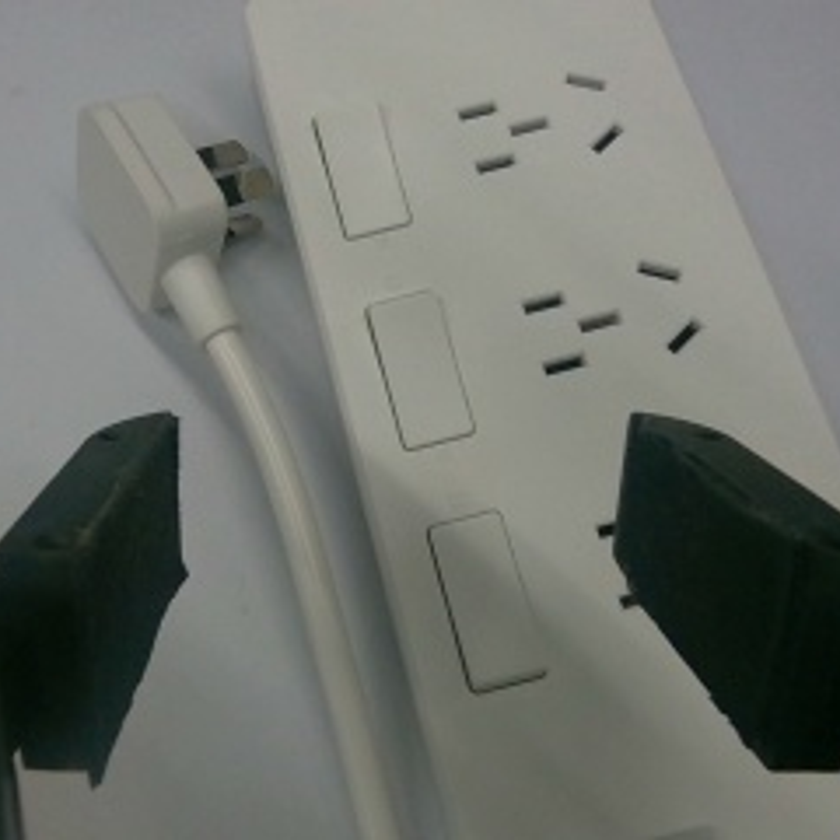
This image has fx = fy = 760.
The span of the switch at (x=484, y=589) along its longest direction is 3 cm.
The switch at (x=484, y=589) lies at a distance from the power strip at (x=547, y=299) of about 6 cm.
From the viewpoint of this photo, the switch at (x=484, y=589) is 13 cm away.
